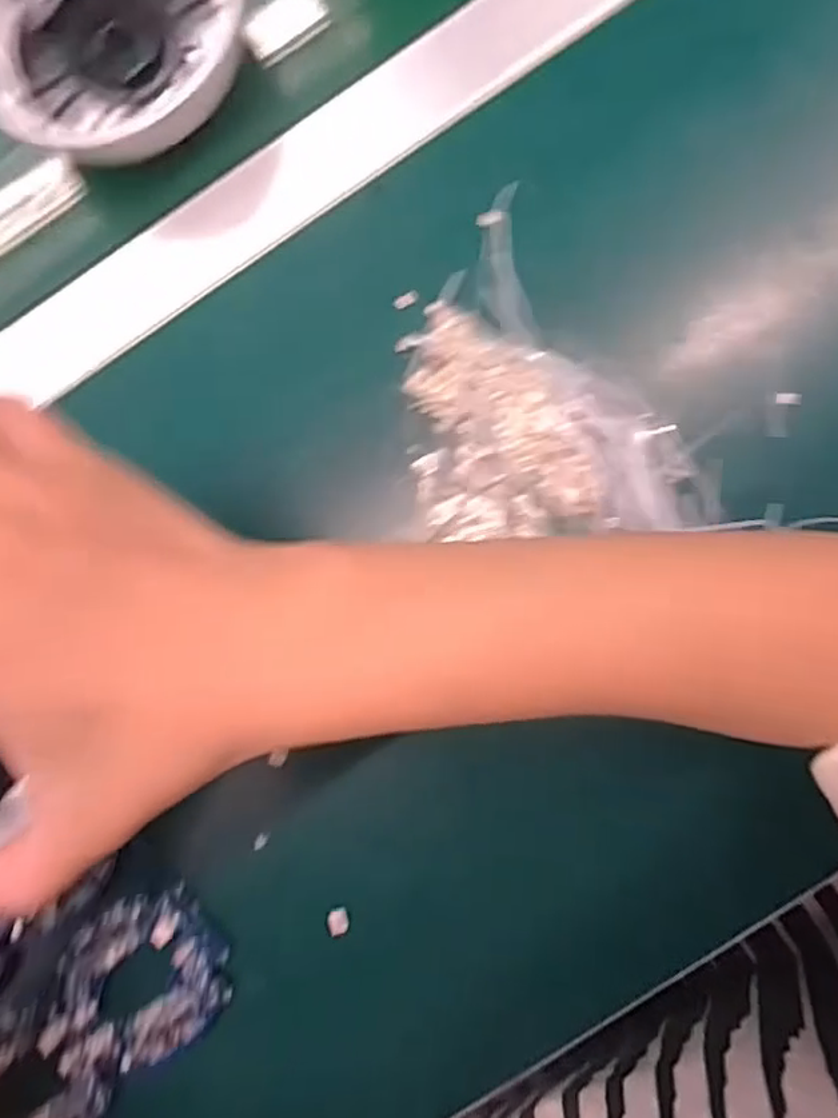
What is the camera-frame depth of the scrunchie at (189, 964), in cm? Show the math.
Opposite edges: (126, 897), (126, 1074)
True size across the view ≈ 7.3 cm
Size in pixels = 1074 - 897 = 177 px
Focal length ≈ 770 px
Depth = focal length × true size / size in pixels = 770 × 7.3 / 177 = 31.8 cm
